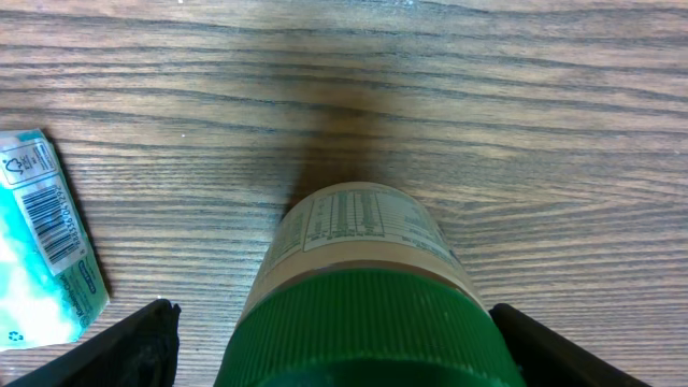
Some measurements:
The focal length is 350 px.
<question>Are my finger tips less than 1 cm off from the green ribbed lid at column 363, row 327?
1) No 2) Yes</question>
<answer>1)</answer>
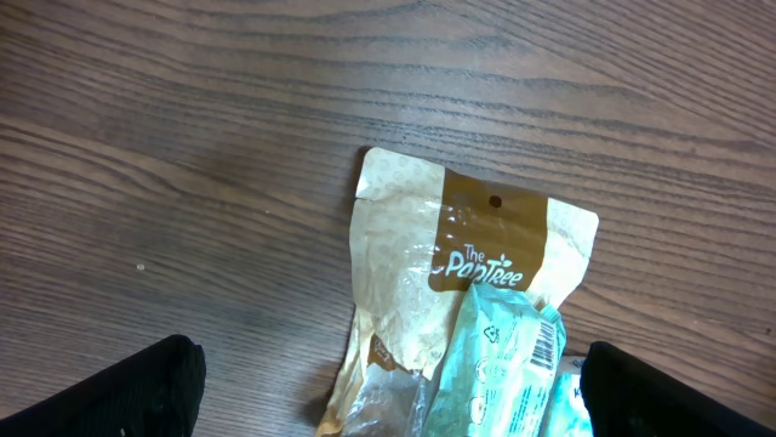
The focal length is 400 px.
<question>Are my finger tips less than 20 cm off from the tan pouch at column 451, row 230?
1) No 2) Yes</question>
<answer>2)</answer>
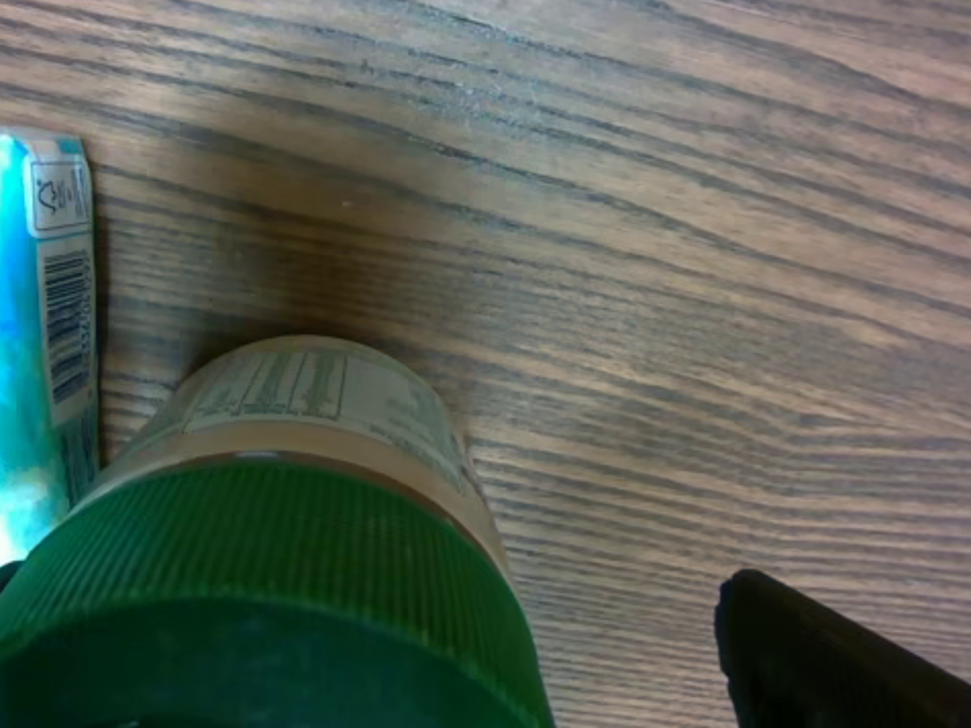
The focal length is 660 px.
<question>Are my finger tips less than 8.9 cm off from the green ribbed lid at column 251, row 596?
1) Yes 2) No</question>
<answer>1)</answer>
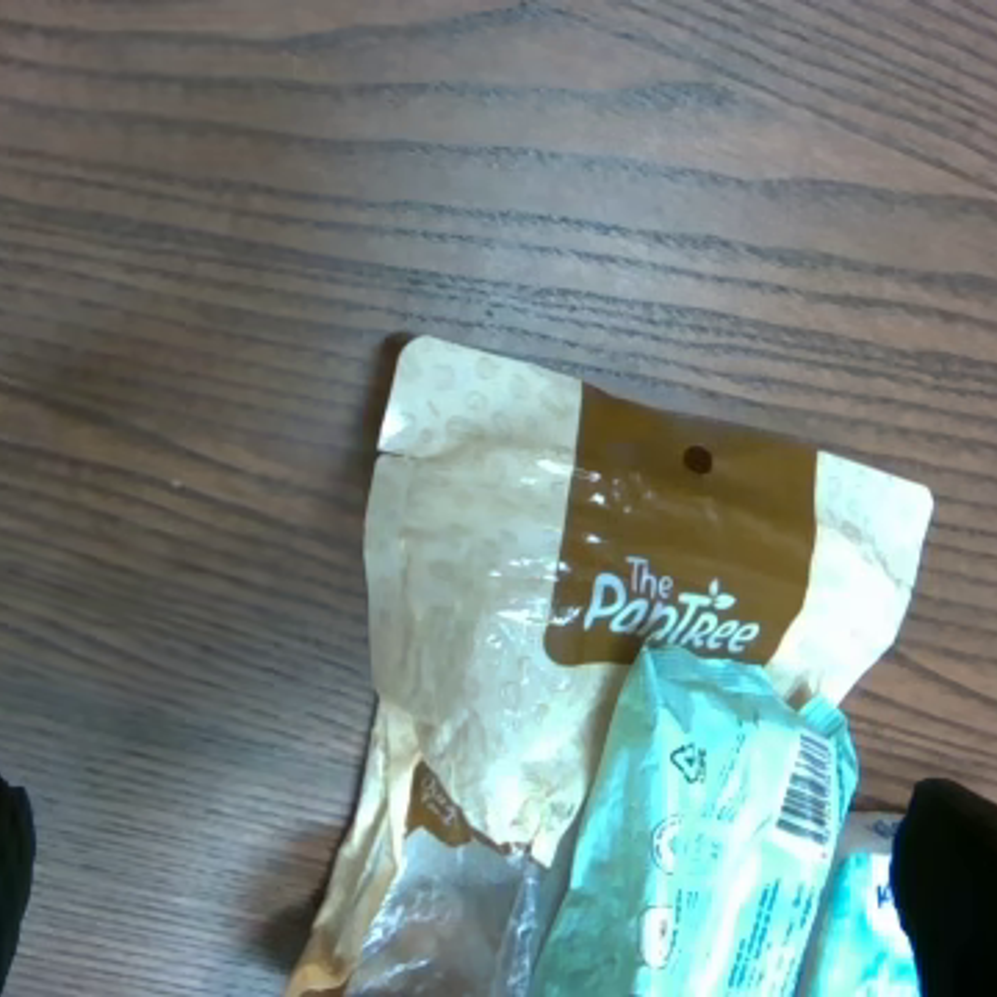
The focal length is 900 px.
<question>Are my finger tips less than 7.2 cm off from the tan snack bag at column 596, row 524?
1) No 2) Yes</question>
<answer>1)</answer>
